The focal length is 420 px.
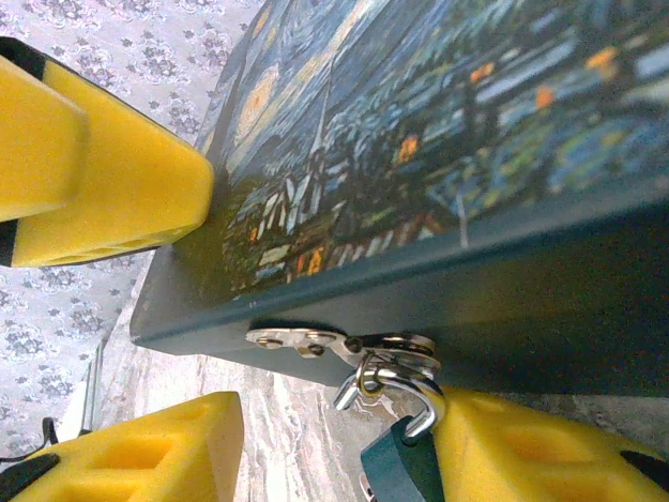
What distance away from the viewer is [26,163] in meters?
0.057

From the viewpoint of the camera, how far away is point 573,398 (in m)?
0.091

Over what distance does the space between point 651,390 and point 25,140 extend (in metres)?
0.111

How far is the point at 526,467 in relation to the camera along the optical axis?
6.0 cm

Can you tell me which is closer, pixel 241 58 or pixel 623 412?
pixel 623 412

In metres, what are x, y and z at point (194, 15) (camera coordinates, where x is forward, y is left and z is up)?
(0.612, 0.208, 0.349)

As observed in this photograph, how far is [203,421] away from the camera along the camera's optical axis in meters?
0.075

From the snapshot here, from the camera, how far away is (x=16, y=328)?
0.607 m

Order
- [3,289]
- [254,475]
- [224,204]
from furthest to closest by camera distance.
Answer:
[3,289] → [254,475] → [224,204]

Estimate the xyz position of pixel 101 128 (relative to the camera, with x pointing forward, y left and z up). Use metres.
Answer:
(0.106, 0.060, 0.031)

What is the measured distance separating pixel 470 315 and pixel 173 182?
7.8 cm

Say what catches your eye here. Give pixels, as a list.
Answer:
- painted box (439, 134)
- padlock (396, 467)

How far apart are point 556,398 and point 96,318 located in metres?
0.704

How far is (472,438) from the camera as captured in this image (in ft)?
0.227

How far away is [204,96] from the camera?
2.120 feet

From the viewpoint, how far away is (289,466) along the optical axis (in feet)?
0.532

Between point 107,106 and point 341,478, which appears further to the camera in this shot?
point 341,478

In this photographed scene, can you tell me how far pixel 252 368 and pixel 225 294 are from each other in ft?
0.490
